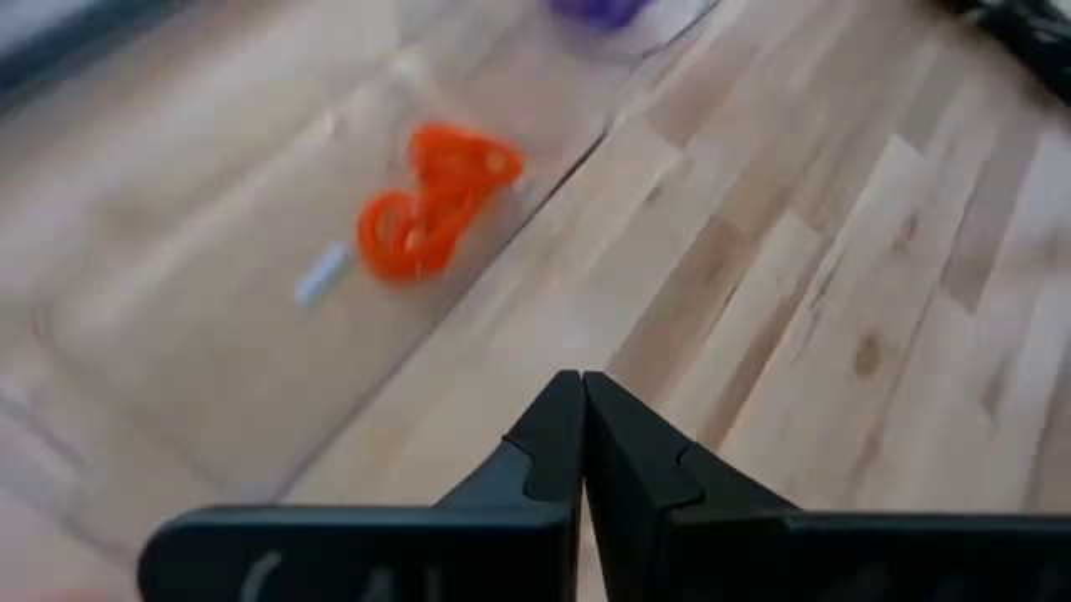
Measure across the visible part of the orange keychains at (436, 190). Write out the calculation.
True size ≈ 10.6 cm
Edges: (372, 270), (481, 135)
Apparent size = √((481 − 372)² + (270 − 135)²) = 174 px
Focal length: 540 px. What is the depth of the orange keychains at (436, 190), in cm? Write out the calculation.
Depth = focal length × true size ÷ apparent size = 540 × 10.6 ÷ 174 = 32.9 cm
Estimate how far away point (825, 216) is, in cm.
41.6
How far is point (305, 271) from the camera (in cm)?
29.5
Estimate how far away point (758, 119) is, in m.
0.424
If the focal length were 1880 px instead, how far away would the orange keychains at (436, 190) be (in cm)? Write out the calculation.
Depth = focal length × true size ÷ apparent size = 1880 × 10.6 ÷ 174 = 114.5 cm
